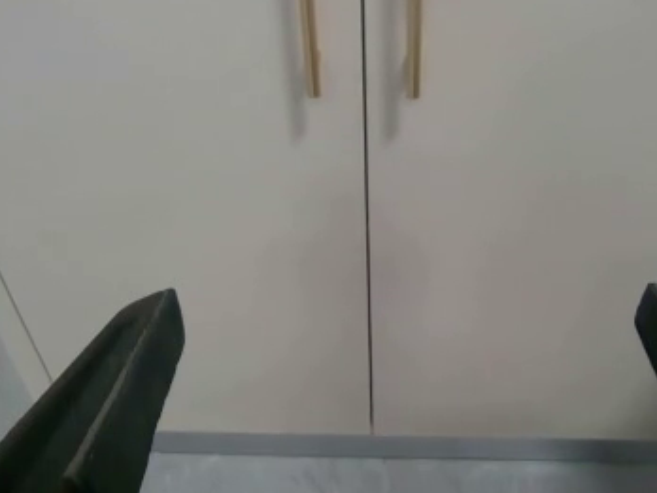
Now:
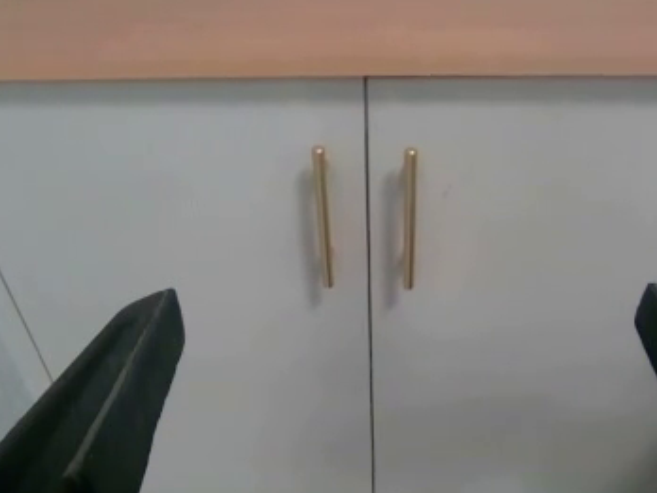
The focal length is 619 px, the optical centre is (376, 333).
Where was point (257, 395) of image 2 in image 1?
[234, 269]
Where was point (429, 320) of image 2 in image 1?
[438, 158]
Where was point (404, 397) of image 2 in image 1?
[408, 270]
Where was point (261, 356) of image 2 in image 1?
[237, 212]
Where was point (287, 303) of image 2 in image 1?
[267, 134]
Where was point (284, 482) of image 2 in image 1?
[267, 389]
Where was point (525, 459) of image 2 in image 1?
[549, 357]
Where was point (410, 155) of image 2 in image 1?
out of view
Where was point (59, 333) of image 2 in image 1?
out of view
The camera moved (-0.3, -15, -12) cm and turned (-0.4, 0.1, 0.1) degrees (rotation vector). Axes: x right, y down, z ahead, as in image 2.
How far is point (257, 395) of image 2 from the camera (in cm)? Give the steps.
In image 1: (234, 269)
Lens distortion: small
Corrected for the turn = (234, 269) rotated by (0.4, -0.1, -0.1) degrees = (233, 265)
Disparity in y = 265 - 395 = -130 px
Pixels from centre = 265 - 333 = -68 px
Depth = (focal length * move down - pixels from centre * move ahead) / disparity = (619 * (-15) - (-68) * (-12)) / (-130) = (-9285 - 816) / (-130) = -10101 / (-130) = 77.7 cm
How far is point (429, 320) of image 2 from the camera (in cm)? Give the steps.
In image 1: (438, 158)
Lens distortion: small
Corrected for the turn = (438, 158) rotated by (0.4, -0.1, -0.1) degrees = (437, 153)
Disparity in y = 153 - 320 = -167 px
Pixels from centre = 153 - 333 = -180 px
Depth = (focal length * move down - pixels from centre * move ahead) / disparity = (619 * (-15) - (-180) * (-12)) / (-167) = (-9285 - 2160) / (-167) = -11445 / (-167) = 68.5 cm
